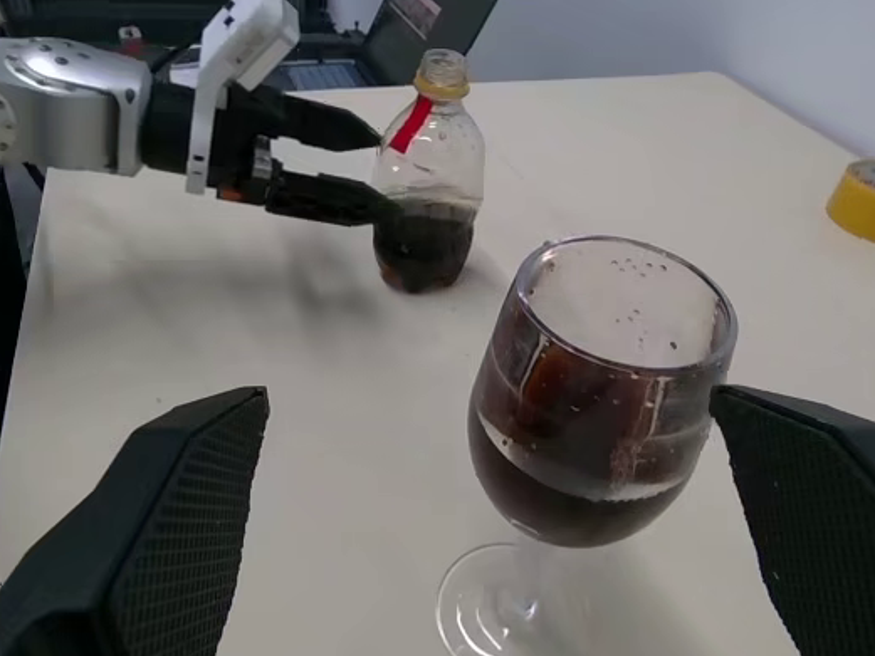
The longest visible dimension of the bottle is 153 millimeters.
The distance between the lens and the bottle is 386 millimeters.
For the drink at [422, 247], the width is 62 millimeters.
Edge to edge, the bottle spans 66 millimeters.
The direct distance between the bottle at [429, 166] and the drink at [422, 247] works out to 55 millimeters.
